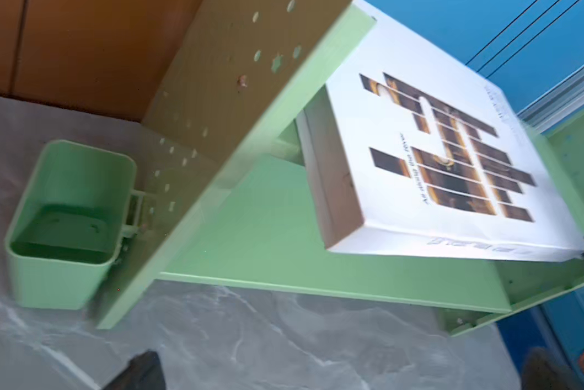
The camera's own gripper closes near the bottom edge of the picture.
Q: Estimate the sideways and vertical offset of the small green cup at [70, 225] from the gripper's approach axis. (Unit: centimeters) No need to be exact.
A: Move 25 centimeters left and 11 centimeters down.
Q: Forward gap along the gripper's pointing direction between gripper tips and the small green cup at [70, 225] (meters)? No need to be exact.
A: 0.22 meters or so.
